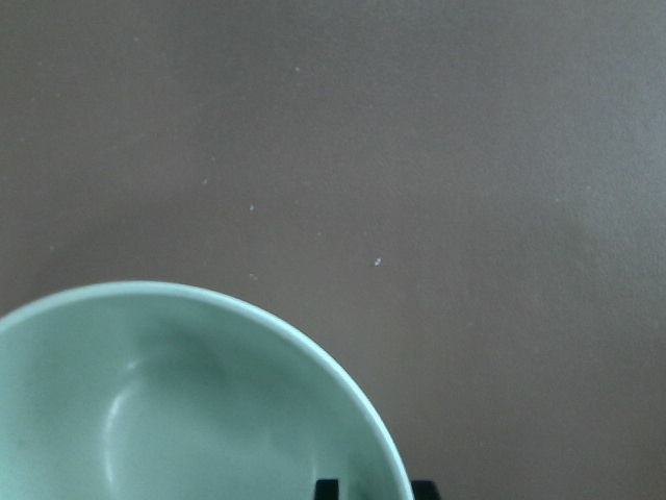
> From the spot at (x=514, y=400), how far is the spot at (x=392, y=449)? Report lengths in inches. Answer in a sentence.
The actual distance between the spot at (x=514, y=400) and the spot at (x=392, y=449) is close to 1.8 in.
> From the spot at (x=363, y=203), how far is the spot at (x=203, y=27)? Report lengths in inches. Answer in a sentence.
The actual distance between the spot at (x=363, y=203) and the spot at (x=203, y=27) is close to 3.3 in.
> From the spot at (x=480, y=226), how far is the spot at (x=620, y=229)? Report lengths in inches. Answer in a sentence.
The actual distance between the spot at (x=480, y=226) and the spot at (x=620, y=229) is close to 1.9 in.
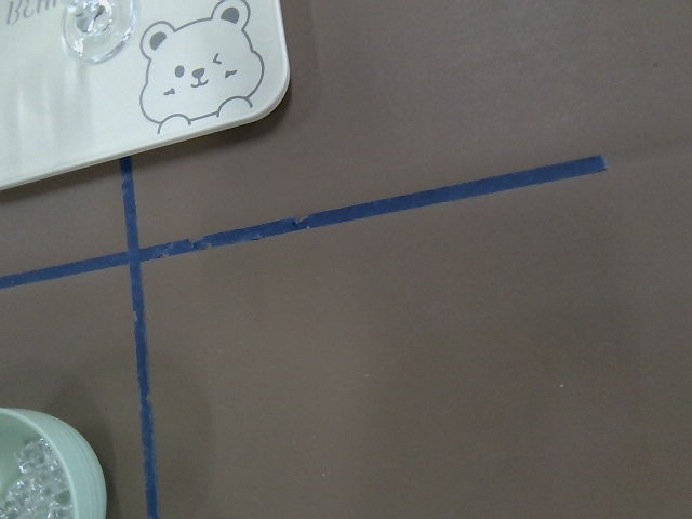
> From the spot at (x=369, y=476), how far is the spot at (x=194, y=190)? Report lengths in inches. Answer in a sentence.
The actual distance between the spot at (x=369, y=476) and the spot at (x=194, y=190) is close to 9.1 in.
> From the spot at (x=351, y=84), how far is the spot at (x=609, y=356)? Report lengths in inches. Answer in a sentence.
The actual distance between the spot at (x=351, y=84) and the spot at (x=609, y=356) is close to 9.2 in.
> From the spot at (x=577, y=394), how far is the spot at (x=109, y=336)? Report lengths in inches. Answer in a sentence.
The actual distance between the spot at (x=577, y=394) and the spot at (x=109, y=336) is close to 12.6 in.
